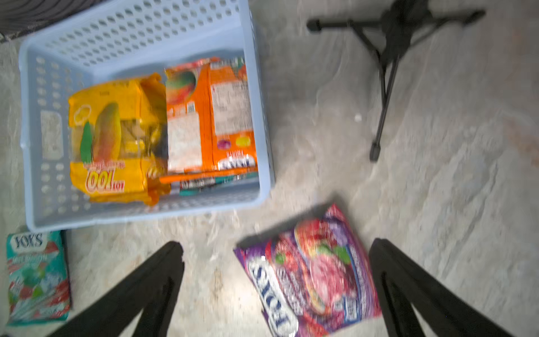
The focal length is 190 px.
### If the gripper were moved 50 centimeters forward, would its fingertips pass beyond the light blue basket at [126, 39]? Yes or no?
Yes.

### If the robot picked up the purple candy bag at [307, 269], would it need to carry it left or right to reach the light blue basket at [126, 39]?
left

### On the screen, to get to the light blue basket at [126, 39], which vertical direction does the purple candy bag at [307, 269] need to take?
up

